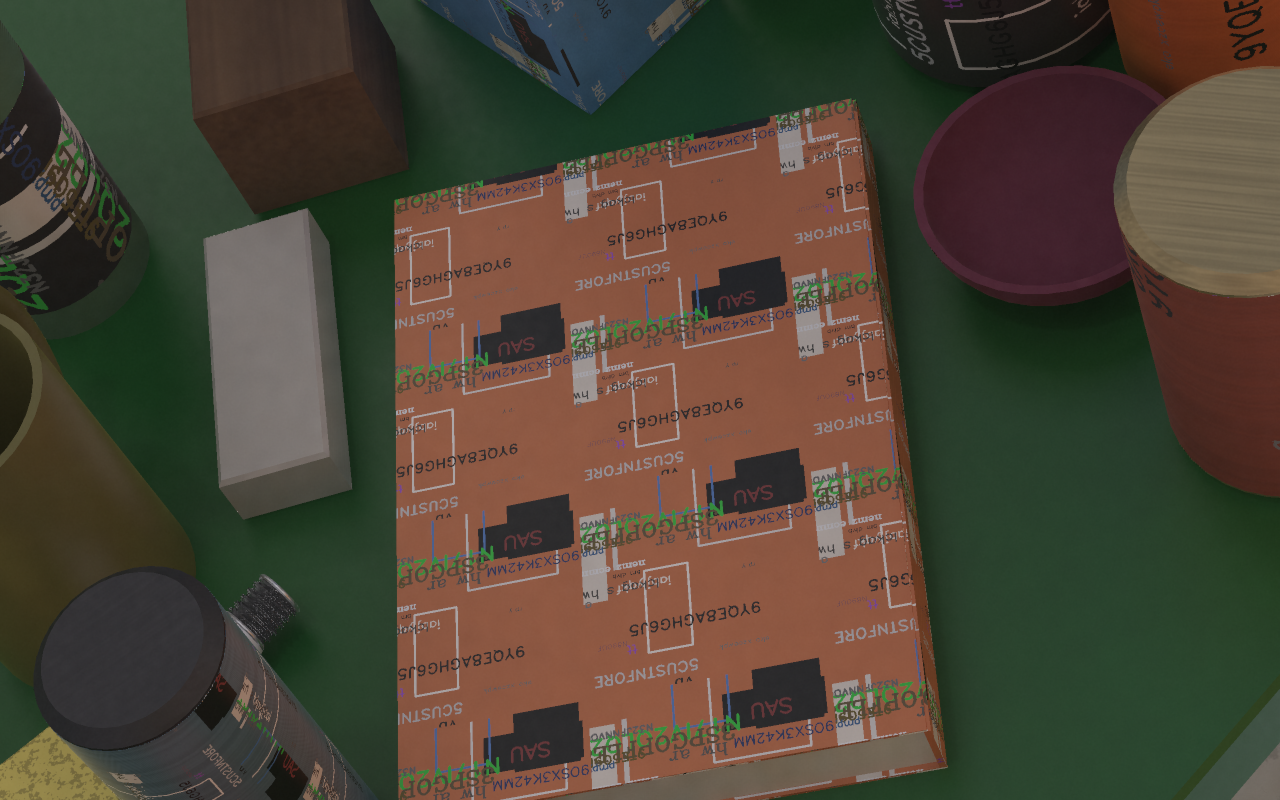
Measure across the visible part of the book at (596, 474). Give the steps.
Real size ~ 15.5 cm
Edges: (396, 499), (906, 437)
Size in the image = sqrt((906 - 396)**2 + (499 - 437)**2) = 514 px
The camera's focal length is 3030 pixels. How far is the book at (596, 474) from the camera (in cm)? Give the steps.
Depth = focal length * real size / size in the image = 3030 * 15.5 / 514 = 91.4 cm
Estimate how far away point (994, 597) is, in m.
0.868
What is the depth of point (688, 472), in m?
0.891
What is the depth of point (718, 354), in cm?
91.1
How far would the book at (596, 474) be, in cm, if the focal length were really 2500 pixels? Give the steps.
Depth = focal length * real size / size in the image = 2500 * 15.5 / 514 = 75.4 cm
